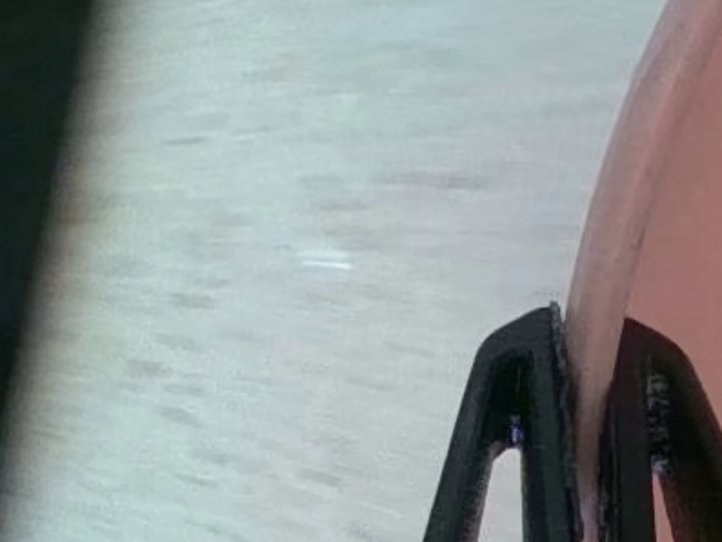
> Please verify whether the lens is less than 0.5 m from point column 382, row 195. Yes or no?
yes
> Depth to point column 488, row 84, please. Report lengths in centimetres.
22.3
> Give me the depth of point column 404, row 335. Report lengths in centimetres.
23.0
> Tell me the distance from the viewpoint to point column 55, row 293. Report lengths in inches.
8.8
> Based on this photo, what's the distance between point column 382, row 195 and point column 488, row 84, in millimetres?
28
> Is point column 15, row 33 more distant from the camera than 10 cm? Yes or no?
yes
